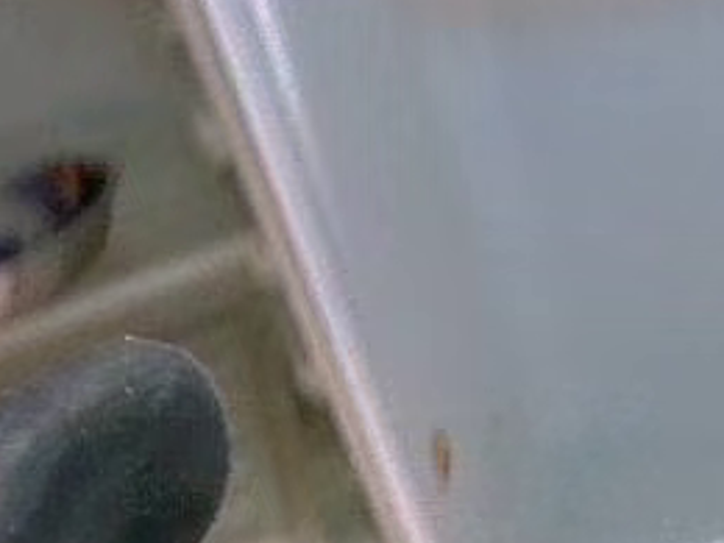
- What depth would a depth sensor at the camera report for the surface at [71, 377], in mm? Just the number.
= 90
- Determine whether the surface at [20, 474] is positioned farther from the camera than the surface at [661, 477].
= nope
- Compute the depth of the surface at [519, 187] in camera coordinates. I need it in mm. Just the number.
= 324
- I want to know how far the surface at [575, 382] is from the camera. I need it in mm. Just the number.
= 355
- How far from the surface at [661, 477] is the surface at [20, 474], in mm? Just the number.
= 322
